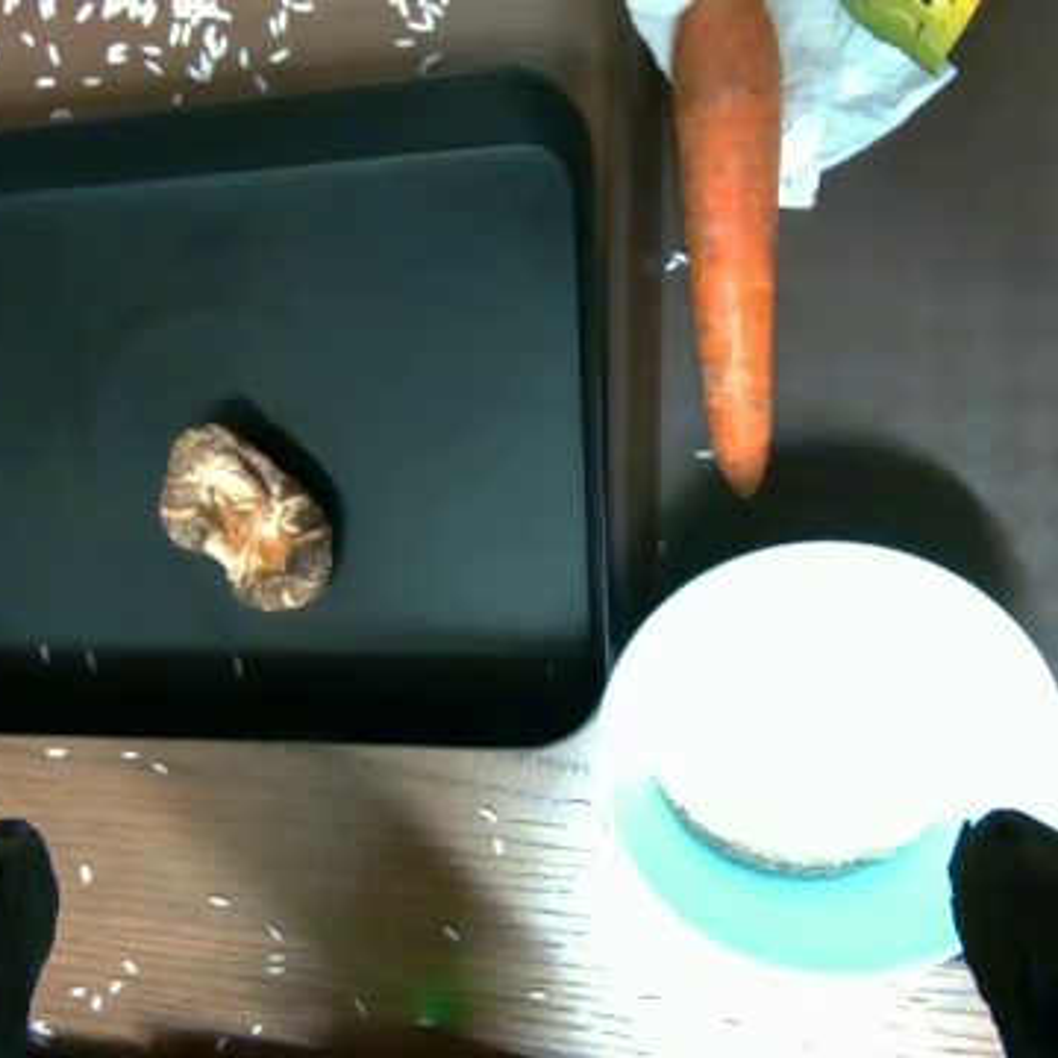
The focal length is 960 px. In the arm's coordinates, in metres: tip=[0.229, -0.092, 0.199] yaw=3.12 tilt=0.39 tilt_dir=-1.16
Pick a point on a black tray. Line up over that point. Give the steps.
Black tray: pixel (292, 268)
Spot straight below the gripper: (611, 576)
Gap right in the image ~ -0.103 m
Gap up in the image ~ 0.094 m
Image right, in the arm's axes = (cos(yaw), sin(yaw)) = (cos(3.12), sin(3.12)) = (-1.000, 0.022)
Image up, in the arm's axes = (-sin(yaw), cos(yaw)) = (-0.022, -1.000)
Move = gap right * image right + gap up * image up = -0.103 * (-1.000, 0.022) + 0.094 * (-0.022, -1.000) = (0.101, -0.096) m
Goal = tip + move = (0.229, -0.092) + (0.101, -0.096) = (0.330, -0.188) m
Distance to move = sqrt(0.101**2 + (-0.096)**2) = 0.139 m
Lined up before the move (within 0.02 m)? 0.139 >= 0.02, so no
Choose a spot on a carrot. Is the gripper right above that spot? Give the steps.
Carrot: pixel (727, 69)
Spot straight below the gripper: (611, 576)
Gap right in the image ~ 0.029 m
Gap up in the image ~ 0.137 m
Image right, in the arm's axes = (cos(yaw), sin(yaw)) = (cos(3.12), sin(3.12)) = (-1.000, 0.022)
Image up, in the arm's axes = (-sin(yaw), cos(yaw)) = (-0.022, -1.000)
Move = gap right * image right + gap up * image up = 0.029 * (-1.000, 0.022) + 0.137 * (-0.022, -1.000) = (-0.032, -0.136) m
Goal = tip + move = (0.229, -0.092) + (-0.032, -0.136) = (0.197, -0.228) m
Distance to move = sqrt((-0.032)**2 + (-0.136)**2) = 0.140 m
Lined up (within 0.02 m)? 0.140 >= 0.02, so no
